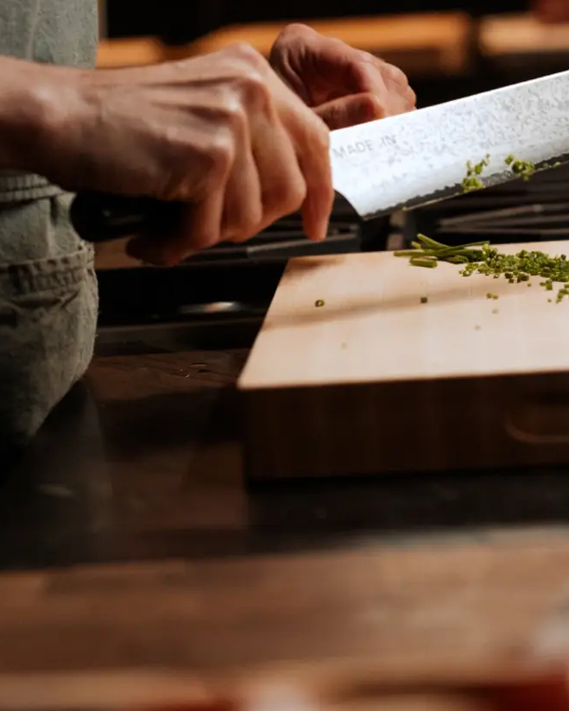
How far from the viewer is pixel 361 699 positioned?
35 centimetres

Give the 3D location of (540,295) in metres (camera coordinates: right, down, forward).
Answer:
(0.18, -0.04, 1.04)

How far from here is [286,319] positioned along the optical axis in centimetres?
104

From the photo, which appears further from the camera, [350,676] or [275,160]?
[275,160]

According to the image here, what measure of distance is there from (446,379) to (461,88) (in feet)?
5.62

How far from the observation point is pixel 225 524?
82 cm

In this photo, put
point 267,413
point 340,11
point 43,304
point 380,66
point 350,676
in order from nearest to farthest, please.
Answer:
point 350,676
point 267,413
point 43,304
point 380,66
point 340,11

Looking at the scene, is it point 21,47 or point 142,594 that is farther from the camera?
point 21,47

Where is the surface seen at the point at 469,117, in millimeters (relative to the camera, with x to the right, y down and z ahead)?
(155, -200, 1254)

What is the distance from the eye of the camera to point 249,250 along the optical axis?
1.42 meters

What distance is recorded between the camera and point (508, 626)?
0.66 m

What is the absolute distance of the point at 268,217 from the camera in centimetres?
100

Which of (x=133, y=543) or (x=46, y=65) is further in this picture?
(x=46, y=65)

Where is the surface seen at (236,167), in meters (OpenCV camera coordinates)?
(-0.03, -0.12, 0.96)

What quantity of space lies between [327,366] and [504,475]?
0.13 m

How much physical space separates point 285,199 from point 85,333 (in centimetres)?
28

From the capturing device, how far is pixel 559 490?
833mm

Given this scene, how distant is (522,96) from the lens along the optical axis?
1282 millimetres

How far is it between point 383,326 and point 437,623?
1.18 ft

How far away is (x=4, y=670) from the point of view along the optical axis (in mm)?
654

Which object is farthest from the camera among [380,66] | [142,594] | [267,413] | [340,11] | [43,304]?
[340,11]

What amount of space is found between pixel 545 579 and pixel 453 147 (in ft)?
1.96

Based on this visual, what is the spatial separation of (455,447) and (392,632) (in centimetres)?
23
